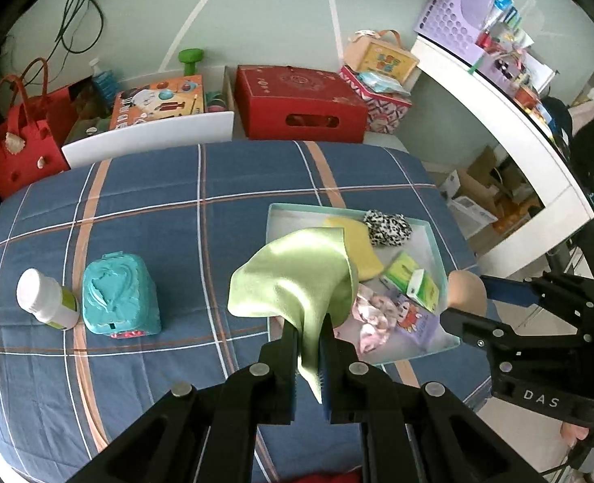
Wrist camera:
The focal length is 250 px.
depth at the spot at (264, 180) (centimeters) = 42
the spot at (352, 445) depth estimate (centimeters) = 23
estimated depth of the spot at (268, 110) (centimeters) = 52
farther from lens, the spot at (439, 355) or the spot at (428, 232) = spot at (428, 232)
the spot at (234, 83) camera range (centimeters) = 63
